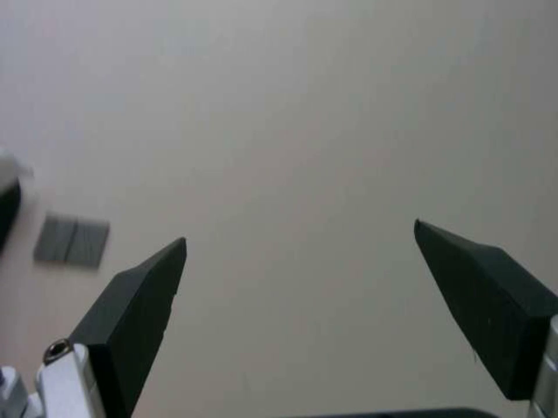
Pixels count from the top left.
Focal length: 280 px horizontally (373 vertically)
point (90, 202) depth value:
79.0cm.
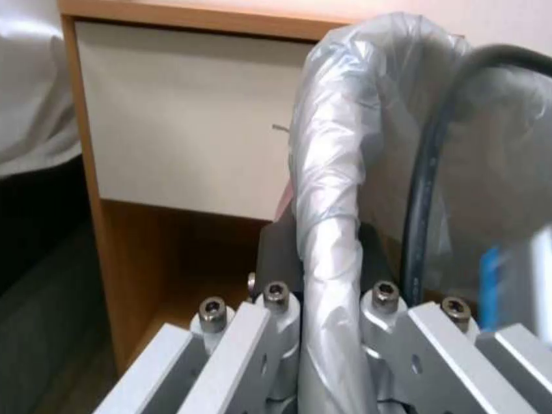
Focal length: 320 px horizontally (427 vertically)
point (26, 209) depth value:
41.9cm.
